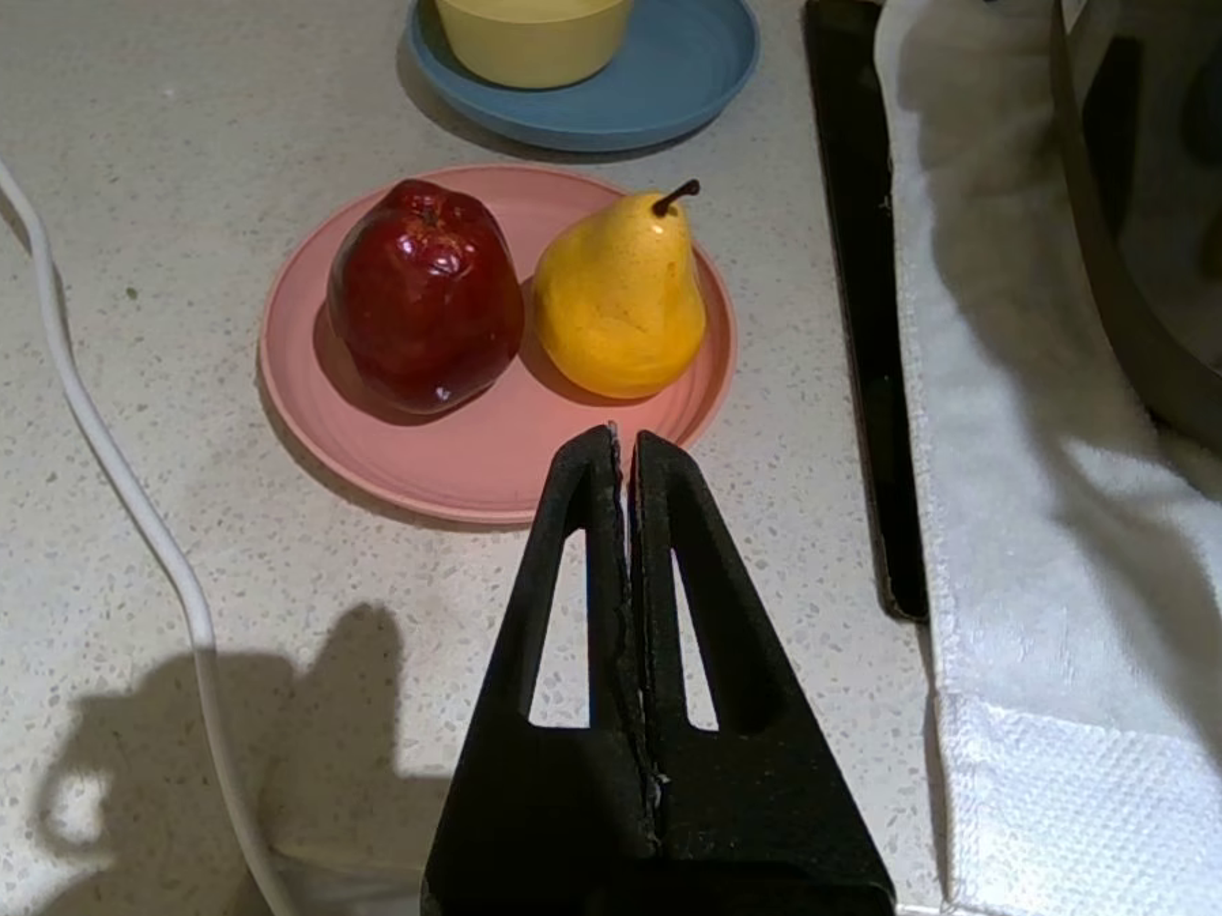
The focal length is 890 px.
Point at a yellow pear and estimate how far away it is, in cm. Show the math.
Pixel: (613, 287)
Opposite edges: (614, 203), (624, 397)
Size in the image = √((624 - 614)² + (397 - 203)²) = 194 px
Actual size ≈ 7.8 cm
Depth = focal length × actual size / size in the image = 890 × 7.8 / 194 = 35.8 cm
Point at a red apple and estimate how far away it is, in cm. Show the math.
Pixel: (425, 301)
Opposite edges: (373, 208), (484, 390)
Size in the image = √((484 - 373)² + (390 - 208)²) = 213 px
Actual size ≈ 7.9 cm
Depth = focal length × actual size / size in the image = 890 × 7.9 / 213 = 33.0 cm
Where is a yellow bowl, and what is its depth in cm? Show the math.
Pixel: (534, 42)
Opposite edges: (449, 44), (621, 44)
Size in the image = 621 - 449 = 172 px
Actual size ≈ 9.5 cm
Depth = focal length × actual size / size in the image = 890 × 9.5 / 172 = 49.2 cm
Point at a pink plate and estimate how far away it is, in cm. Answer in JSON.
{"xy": [455, 464], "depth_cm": 36.1}
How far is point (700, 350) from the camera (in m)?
0.365
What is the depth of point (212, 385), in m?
0.382
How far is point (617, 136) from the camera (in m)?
0.457
